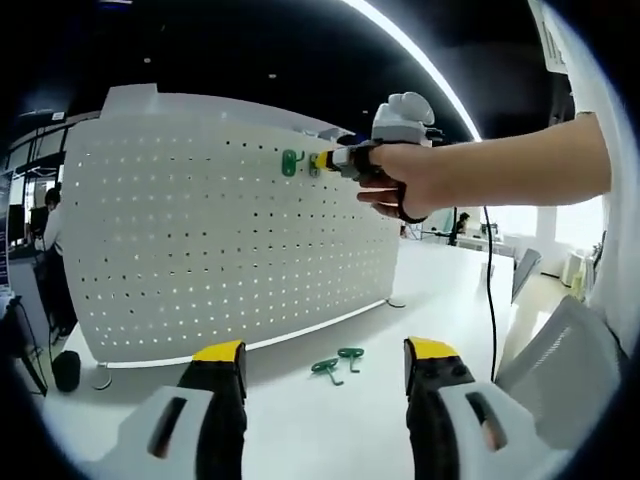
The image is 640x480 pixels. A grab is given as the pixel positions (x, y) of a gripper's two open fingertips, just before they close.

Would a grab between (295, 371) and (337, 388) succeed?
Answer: No

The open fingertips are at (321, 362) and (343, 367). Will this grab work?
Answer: Yes

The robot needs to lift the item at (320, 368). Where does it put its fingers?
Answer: [[306, 360], [346, 375]]

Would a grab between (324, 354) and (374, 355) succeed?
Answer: Yes

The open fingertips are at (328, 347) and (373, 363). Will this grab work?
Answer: No

